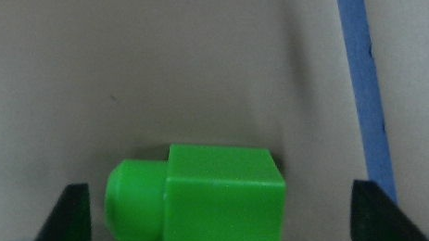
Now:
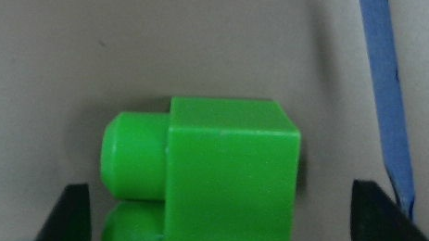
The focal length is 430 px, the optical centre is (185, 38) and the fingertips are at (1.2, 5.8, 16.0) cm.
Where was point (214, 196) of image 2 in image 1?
out of view
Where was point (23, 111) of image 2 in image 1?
[37, 158]
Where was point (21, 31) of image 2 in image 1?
[37, 84]
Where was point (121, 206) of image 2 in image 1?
out of view
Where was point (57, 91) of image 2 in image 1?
[68, 138]
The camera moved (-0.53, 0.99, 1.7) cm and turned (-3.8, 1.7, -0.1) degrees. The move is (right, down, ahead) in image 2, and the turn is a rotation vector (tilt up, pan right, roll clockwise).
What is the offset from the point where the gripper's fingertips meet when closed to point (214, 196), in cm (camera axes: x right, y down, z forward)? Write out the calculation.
Same point in image 1: out of view, so can't triangulate
Depth by eye ~ 12.7 cm
Right of the camera = (x - centre x) * depth / focal length = (214 - 185) * 12.7 / 430 = 0.9 cm
Down from the camera = (y - centre y) * depth / focal length = (196 - 38) * 12.7 / 430 = 4.7 cm
From the fingertips = (right, down, depth) - fingertips = (0.9, 4.7, 12.7) - (1.2, 5.8, 16.0) = (-0.3, -1.1, -3.3) cm
Between the fingers? maybe
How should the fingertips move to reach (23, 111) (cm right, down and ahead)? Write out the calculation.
Same point in image 1: (37, 158)
Lens distortion: small
Without the rotation = (37, 158) rotated by (3.8, -1.7, 0.1) degrees = (25, 129)
Parallax in y = 129 - 111 = 18 px
Pixels from centre = 129 - 38 = 91 px
Depth = (focal length * move down - pixels from centre * move ahead) / parallax = (430 * 0.99 - 91 * 1.7) / 18 = (425.7 - 154.7) / 18 = 271 / 18 = 15.1 cm
Right of the camera = (x - centre x) * depth / focal length = (23 - 185) * 15.1 / 430 = -5.7 cm
Down from the camera = (y - centre y) * depth / focal length = (111 - 38) * 15.1 / 430 = 2.6 cm
From the fingertips = (right, down, depth) - fingertips = (-5.7, 2.6, 15.1) - (1.2, 5.8, 16.0) = (-6.9, -3.2, -0.9) cm
Between the fingers? no
